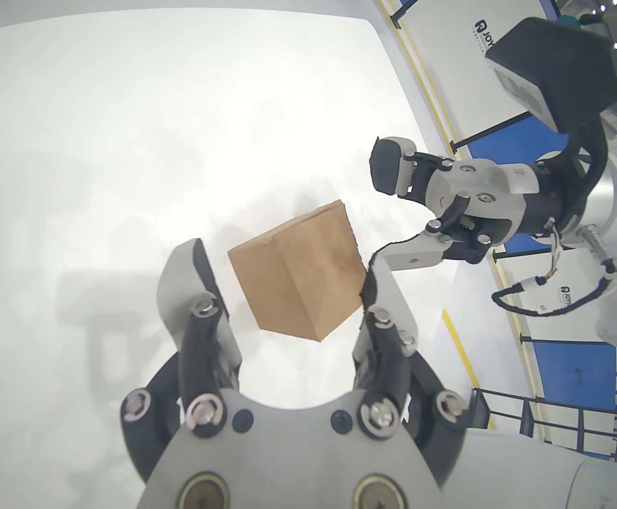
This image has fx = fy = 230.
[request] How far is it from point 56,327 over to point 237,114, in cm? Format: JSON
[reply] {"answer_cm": 22.8}
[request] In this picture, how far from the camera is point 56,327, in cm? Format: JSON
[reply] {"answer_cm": 12.9}
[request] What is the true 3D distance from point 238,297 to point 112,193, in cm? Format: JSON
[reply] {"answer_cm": 12.2}
